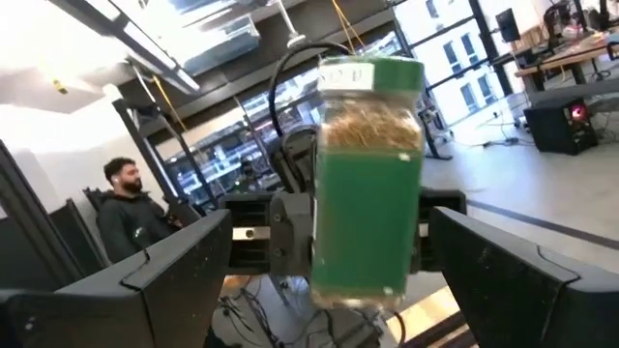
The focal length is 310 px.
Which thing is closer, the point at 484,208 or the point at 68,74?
the point at 484,208

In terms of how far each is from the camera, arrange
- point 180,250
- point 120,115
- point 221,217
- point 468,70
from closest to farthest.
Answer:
point 180,250 → point 221,217 → point 120,115 → point 468,70

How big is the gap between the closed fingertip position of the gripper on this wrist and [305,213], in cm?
9.1

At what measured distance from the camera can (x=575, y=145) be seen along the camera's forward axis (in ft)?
9.803

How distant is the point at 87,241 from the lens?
10.346 ft

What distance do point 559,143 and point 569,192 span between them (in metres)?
0.892

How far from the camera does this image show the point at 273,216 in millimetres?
211

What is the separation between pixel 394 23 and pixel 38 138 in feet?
15.898

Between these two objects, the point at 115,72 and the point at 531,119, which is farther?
the point at 115,72

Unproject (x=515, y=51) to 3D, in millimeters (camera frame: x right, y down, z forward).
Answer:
(2465, -1424, 3690)

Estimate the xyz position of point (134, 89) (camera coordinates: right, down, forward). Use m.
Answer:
(-2.538, -1.213, 4.595)

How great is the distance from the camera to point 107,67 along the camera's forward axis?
4018mm

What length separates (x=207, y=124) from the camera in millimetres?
4779

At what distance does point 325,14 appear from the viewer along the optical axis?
15.492 feet

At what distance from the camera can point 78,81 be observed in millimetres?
3520

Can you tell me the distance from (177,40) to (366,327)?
4085mm

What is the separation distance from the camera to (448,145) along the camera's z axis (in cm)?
516.1

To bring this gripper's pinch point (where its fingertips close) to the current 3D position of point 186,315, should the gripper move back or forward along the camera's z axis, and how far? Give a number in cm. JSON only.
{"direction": "back", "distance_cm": 3.5}

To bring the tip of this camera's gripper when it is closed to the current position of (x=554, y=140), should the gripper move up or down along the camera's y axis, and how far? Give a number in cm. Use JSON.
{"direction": "up", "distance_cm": 33.6}

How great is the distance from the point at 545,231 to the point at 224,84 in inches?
167.53

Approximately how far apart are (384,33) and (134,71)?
3747mm

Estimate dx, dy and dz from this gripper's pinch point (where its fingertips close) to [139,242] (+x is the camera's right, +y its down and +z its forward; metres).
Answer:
(-1.067, 0.423, 1.860)

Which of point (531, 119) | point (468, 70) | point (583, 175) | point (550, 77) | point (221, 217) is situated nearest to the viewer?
point (221, 217)

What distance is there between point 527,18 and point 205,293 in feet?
15.812

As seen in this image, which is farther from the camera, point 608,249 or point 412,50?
point 412,50

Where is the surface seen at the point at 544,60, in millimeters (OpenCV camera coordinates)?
(2523, -1191, 3326)

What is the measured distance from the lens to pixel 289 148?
1.057 feet
